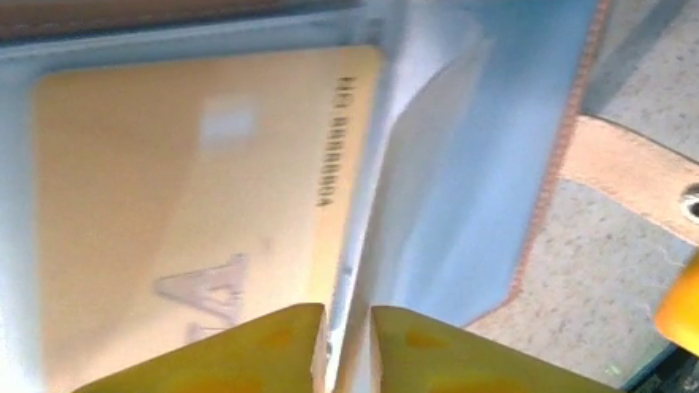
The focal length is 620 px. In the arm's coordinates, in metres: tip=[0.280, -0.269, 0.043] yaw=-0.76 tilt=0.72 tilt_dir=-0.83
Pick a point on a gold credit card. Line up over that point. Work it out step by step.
Gold credit card: at (197, 179)
Going straight down, the gripper lands at: (245, 242)
Offset right in the picture: about -0.008 m
Offset up in the picture: about 0.017 m
Picture right, in the arm's axes = (cos(yaw), sin(yaw)) = (cos(-0.76), sin(-0.76)) = (0.725, -0.689)
Picture up, in the arm's axes = (-sin(yaw), cos(yaw)) = (0.689, 0.725)
Move = offset right * picture right + offset up * picture up = -0.008 * (0.725, -0.689) + 0.017 * (0.689, 0.725) = (0.006, 0.018) m
New position = tip + move = (0.280, -0.269) + (0.006, 0.018) = (0.286, -0.251) m
Length of the move = sqrt(0.006^2 + 0.018^2) = 0.019 m
Lined up to begin with (within 0.02 m)? 0.019 < 0.02, so yes
